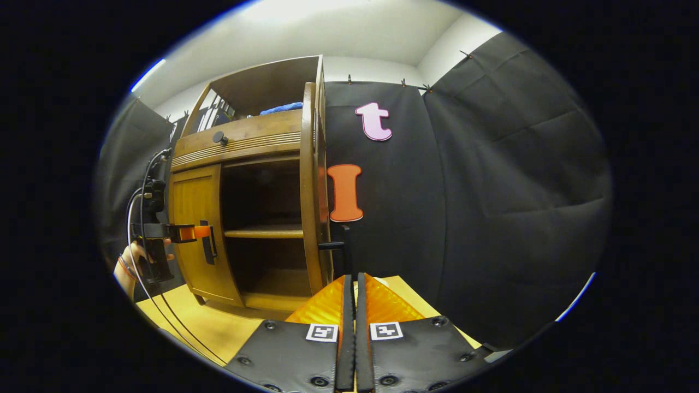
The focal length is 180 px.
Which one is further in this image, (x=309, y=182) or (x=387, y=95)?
(x=387, y=95)

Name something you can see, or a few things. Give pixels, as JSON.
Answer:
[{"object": "light wooden tabletop", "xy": [185, 322]}]

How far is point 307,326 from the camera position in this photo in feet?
0.205

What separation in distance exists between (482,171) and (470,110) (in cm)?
40.3

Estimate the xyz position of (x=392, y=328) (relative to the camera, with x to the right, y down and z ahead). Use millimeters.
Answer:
(20, 69, 60)

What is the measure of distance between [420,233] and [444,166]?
1.541ft

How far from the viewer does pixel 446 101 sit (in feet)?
2.759

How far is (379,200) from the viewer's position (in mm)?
936

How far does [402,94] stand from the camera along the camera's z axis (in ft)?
3.275

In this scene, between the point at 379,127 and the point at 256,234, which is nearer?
the point at 256,234

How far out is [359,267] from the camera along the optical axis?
0.937 meters

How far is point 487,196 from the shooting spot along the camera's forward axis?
64.6 centimetres

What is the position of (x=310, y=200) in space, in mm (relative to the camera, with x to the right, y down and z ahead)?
(-36, -1, 155)

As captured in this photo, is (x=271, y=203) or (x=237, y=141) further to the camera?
(x=271, y=203)

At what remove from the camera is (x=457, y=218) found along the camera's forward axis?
0.826 meters

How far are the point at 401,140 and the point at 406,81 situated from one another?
0.707 metres

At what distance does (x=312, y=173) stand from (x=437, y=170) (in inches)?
38.32

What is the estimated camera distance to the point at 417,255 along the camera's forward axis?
92.0 centimetres
